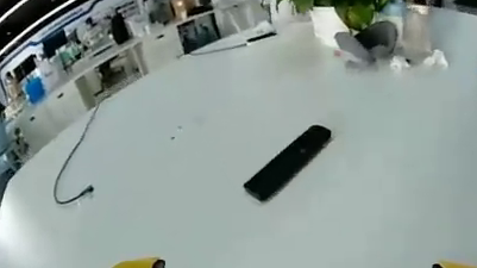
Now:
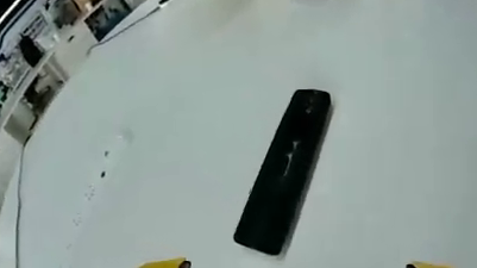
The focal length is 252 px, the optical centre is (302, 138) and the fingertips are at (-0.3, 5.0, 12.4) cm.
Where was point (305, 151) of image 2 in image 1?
[304, 156]
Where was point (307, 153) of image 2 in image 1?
[305, 157]
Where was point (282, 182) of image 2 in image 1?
[284, 166]
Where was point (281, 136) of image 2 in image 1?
[294, 145]
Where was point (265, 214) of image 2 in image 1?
[268, 178]
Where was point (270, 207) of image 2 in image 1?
[272, 175]
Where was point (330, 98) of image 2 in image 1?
[330, 134]
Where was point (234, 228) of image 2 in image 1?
[247, 182]
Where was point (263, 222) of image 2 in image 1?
[265, 181]
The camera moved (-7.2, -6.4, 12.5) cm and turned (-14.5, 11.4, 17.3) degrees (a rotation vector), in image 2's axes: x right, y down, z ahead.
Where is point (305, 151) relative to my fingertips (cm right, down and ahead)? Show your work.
Same point in image 1: (304, 156)
Lens distortion: small
Without the rotation = (304, 156) rotated by (14.5, -11.4, -17.3) degrees = (249, 99)
Parallax in x = 249 - 305 = -56 px
Pixels from centre = 249 - 302 = -53 px
Depth = (focal length × move right - pixels from centre × move ahead) / parallax = (252 × (-7.2) - (-53) × 12.5) / (-56) = (-1814.4 - (-662.5)) / (-56) = -1151.9 / (-56) = 20.6 cm
Right of the camera = (x - centre x) × depth / focal length = (305 - 302) × 20.6 / 252 = 0.2 cm
Down from the camera = (y - centre y) × depth / focal length = (151 - 138) × 20.6 / 252 = 1.1 cm
From the fingertips = (right, down, depth) - fingertips = (0.2, 1.1, 20.6) - (-0.3, 5.0, 12.4) = (0.5, -3.9, 8.2) cm
Between the fingers? no
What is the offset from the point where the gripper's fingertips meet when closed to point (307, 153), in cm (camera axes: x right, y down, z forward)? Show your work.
Same point in image 1: (305, 157)
Lens distortion: small
Without the rotation = (305, 157) rotated by (14.5, -11.4, -17.3) degrees = (250, 99)
Parallax in x = 250 - 307 = -57 px
Pixels from centre = 250 - 302 = -52 px
Depth = (focal length × move right - pixels from centre × move ahead) / parallax = (252 × (-7.2) - (-52) × 12.5) / (-57) = (-1814.4 - (-650)) / (-57) = -1164.4 / (-57) = 20.4 cm
Right of the camera = (x - centre x) × depth / focal length = (307 - 302) × 20.4 / 252 = 0.4 cm
Down from the camera = (y - centre y) × depth / focal length = (153 - 138) × 20.4 / 252 = 1.2 cm
From the fingertips = (right, down, depth) - fingertips = (0.4, 1.2, 20.4) - (-0.3, 5.0, 12.4) = (0.7, -3.8, 8.0) cm
Between the fingers? no
